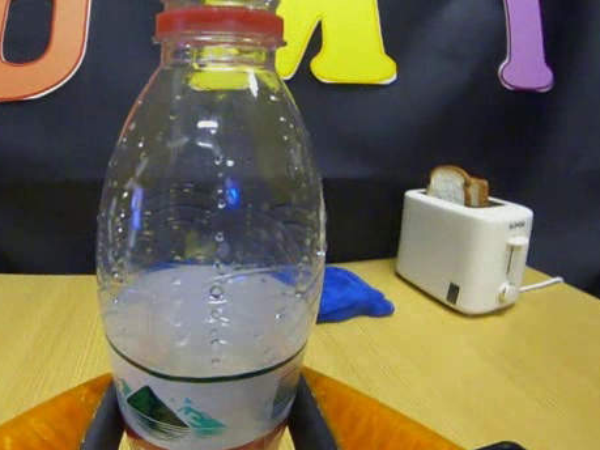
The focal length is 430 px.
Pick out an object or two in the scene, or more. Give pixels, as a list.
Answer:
- water bottle (211,251)

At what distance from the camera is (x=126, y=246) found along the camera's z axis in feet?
0.29

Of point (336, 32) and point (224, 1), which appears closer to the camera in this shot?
point (224, 1)

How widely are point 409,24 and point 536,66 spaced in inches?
10.98

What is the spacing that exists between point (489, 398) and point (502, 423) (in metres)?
0.04

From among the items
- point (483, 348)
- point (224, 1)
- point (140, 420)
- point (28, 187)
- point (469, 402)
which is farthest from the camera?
point (28, 187)

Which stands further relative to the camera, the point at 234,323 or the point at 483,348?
the point at 483,348

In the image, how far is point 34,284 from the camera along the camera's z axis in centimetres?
55.4

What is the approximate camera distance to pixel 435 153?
0.70 meters

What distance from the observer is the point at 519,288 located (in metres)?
0.54

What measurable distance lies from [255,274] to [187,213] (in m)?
0.02

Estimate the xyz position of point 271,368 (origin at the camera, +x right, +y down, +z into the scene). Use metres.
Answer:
(-0.006, 0.043, 0.105)

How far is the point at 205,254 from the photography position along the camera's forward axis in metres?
0.09

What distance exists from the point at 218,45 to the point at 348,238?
2.102ft

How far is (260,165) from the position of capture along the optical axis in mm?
91

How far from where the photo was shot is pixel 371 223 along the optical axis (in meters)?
0.71

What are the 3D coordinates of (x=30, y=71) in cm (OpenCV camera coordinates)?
(-42.8, -28.9, 53.5)

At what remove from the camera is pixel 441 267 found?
1.814 feet
